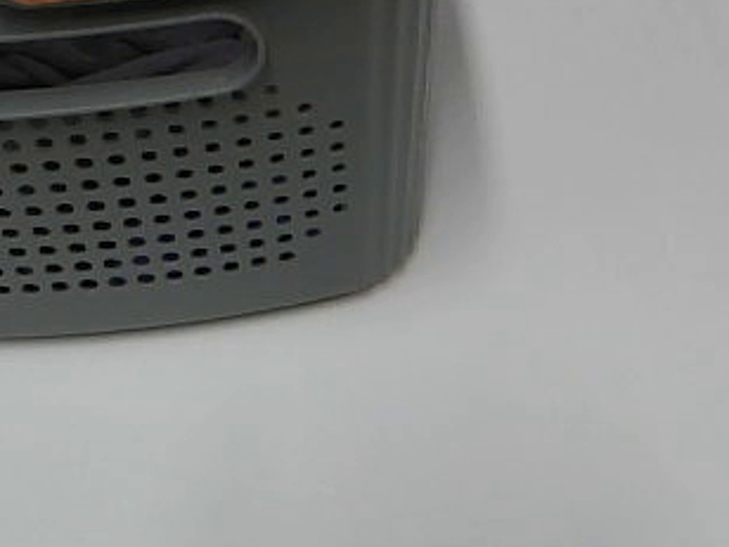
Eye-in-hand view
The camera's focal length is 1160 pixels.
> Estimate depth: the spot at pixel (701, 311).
17.9 inches
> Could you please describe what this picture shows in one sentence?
The picture shows part of a grey perforated basket with a handle opening, through which dark fabric can be seen, resting on a plain whitish surface.
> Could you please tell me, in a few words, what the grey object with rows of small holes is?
A perforated basket
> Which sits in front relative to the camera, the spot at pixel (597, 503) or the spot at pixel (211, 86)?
the spot at pixel (211, 86)
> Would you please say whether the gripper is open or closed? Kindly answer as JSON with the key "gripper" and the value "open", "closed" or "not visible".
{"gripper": "not visible"}
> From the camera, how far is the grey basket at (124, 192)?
15.0 inches
